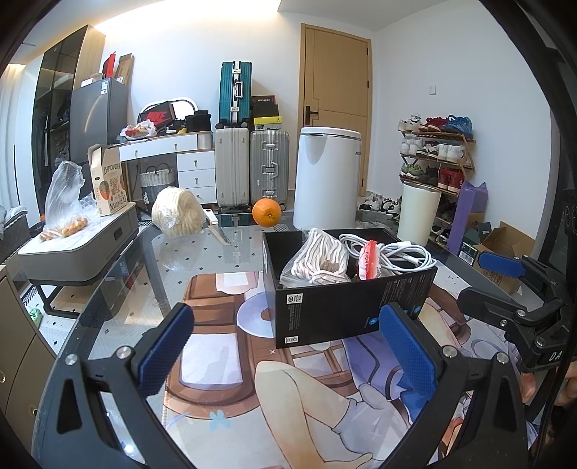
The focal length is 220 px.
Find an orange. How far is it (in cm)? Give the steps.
Position in the image: (265, 213)
Edge pixels: (251, 211), (281, 214)
Size in pixels = √((281 - 251)² + (214 - 211)²) = 30 px
Real size ≈ 6.4 cm
Distance = focal length × real size / size in pixels = 220 × 6.4 / 30 = 46.9 cm
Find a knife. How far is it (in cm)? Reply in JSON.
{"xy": [216, 226], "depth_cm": 48.2}
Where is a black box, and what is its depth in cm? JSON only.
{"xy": [335, 309], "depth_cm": 18.6}
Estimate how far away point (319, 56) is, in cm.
186.0
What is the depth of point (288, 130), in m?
2.196
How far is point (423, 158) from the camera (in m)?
1.440
